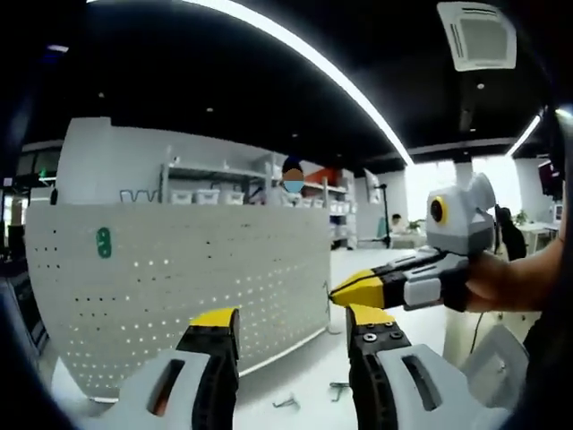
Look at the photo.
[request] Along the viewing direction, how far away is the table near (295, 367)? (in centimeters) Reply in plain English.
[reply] About 34cm from the camera.
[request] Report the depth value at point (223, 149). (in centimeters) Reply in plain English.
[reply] The depth is 288cm.
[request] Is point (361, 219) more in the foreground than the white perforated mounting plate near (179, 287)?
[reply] No
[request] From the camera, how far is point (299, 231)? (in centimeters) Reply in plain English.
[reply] It's roughly 45cm from the lens.
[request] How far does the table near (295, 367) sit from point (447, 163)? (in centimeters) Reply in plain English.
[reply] Somewhere around 600cm.
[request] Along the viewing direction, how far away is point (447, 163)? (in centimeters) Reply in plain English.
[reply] About 387cm from the camera.
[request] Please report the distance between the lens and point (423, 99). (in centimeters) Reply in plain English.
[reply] Point (423, 99) sits about 221cm away.
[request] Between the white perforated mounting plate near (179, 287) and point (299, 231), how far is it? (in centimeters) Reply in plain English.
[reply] Roughly 29cm in a straight line.
